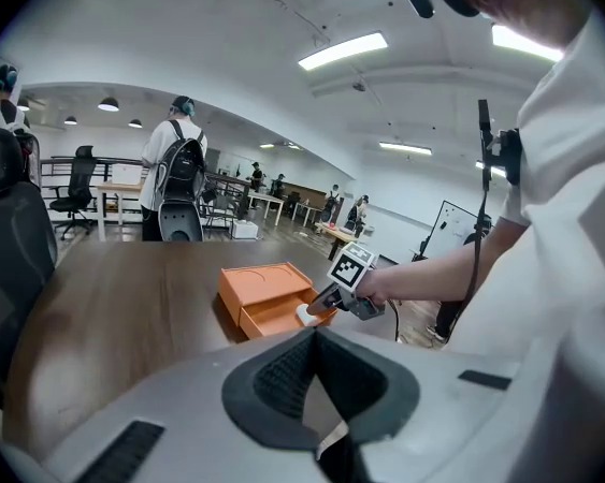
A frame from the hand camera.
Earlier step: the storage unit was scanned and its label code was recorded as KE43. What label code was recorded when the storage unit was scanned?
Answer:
The recorded label code was KE43.
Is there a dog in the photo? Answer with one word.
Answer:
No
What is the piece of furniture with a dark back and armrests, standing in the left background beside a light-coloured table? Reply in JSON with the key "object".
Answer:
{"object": "office chair"}
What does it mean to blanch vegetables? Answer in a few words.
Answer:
Boil briefly, then cool in ice water
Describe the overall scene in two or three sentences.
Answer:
The photo shows a large, bright room with white walls, ceiling lights and several people standing at or near tables. In the foreground, someone in a white top holds a gripper device with a black-and-white square marker over an open orange container on a brown table. Part of another gripper with dark jaws is visible at the bottom of the view.
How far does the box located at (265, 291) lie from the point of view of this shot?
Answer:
1.4 feet
